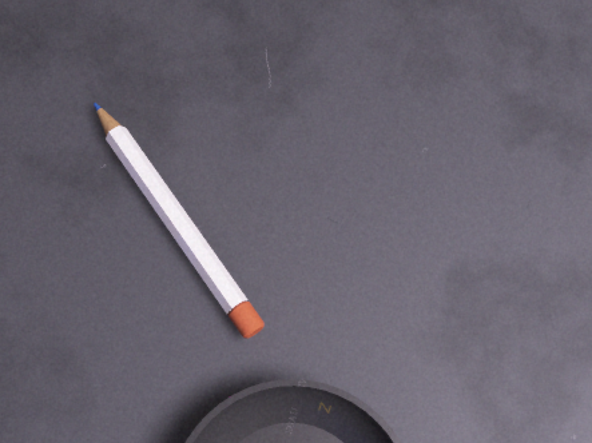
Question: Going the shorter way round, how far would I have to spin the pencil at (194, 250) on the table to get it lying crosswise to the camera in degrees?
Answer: 54

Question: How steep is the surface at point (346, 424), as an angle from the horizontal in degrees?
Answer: 47

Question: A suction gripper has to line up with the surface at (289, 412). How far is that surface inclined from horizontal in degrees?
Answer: 44

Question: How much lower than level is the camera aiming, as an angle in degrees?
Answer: 70

